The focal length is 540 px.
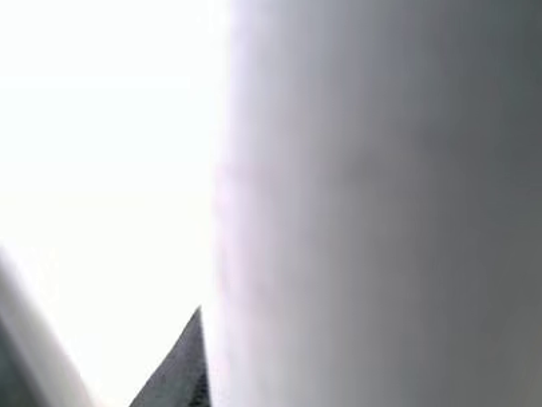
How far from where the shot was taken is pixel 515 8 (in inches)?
1.43

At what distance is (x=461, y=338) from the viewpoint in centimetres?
4.1

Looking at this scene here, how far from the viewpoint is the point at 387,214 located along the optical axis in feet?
0.132

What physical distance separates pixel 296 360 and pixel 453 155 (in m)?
0.021

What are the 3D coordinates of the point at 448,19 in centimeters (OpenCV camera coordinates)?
(1.3, -1.3, 3.8)

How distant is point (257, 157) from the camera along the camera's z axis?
1.95 inches

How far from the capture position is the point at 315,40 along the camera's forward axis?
0.045 m

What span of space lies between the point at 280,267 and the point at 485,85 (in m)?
0.022

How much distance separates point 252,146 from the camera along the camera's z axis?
0.051 m

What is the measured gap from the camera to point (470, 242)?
0.129 ft

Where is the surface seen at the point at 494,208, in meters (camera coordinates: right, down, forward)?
(0.016, 0.000, 0.038)

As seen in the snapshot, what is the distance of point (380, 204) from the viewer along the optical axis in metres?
0.040

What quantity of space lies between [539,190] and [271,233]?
0.071 feet

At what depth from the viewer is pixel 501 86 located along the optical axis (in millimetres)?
37

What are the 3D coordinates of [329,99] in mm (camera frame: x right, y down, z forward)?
(5, -8, 43)

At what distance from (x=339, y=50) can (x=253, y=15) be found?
20 millimetres

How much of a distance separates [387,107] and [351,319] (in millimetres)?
17
